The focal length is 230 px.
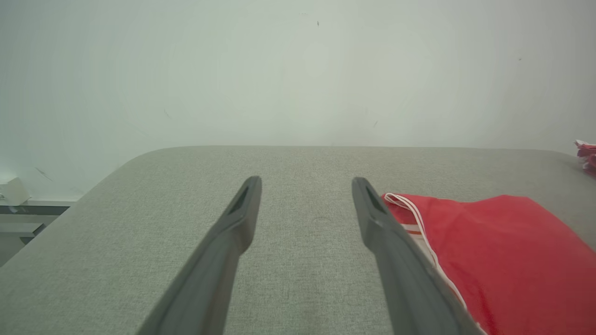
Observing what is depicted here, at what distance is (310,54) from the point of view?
23.23 inches

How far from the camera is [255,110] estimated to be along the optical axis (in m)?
0.651

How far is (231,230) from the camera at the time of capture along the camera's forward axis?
0.252 feet

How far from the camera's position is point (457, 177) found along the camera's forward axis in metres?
0.377

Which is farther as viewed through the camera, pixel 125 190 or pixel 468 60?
pixel 468 60

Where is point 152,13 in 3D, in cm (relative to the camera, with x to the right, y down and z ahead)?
(-35.3, -35.2, 53.5)

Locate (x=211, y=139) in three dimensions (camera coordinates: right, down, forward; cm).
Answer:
(-26.4, -5.8, 68.8)

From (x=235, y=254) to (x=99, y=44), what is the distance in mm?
760

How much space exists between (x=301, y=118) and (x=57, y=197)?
3.016 ft

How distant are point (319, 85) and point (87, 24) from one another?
1.998ft

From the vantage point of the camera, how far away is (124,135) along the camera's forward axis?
2.203 ft

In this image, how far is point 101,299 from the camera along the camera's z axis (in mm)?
199

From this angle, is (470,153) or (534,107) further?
(534,107)

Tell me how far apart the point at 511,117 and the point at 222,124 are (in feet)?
2.922

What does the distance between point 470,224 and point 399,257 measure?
237 mm

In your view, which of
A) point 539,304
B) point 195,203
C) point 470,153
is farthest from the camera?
point 470,153

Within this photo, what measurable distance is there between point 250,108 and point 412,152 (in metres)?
0.435

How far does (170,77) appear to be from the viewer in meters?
0.604

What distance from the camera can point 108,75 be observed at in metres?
0.594

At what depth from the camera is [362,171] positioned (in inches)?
15.19

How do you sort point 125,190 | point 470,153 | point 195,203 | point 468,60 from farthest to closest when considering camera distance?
point 468,60, point 470,153, point 125,190, point 195,203

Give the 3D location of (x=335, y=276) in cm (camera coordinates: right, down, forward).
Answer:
(3.7, 11.6, 22.1)
